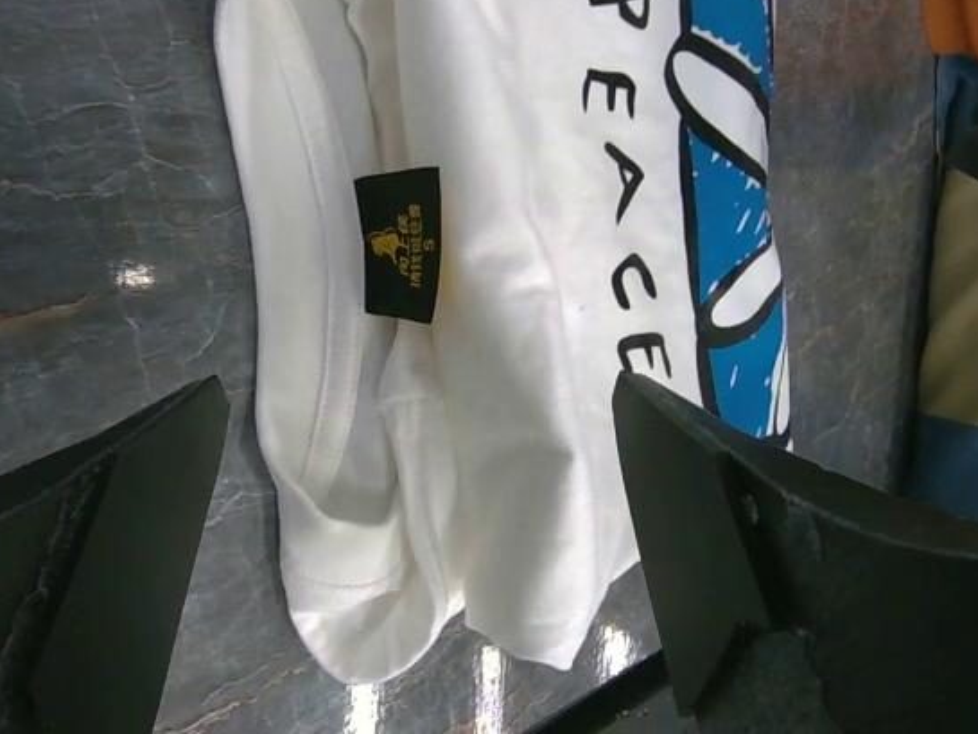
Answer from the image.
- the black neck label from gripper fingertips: 5.8 cm.
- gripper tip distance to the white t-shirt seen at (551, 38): 11.4 cm.
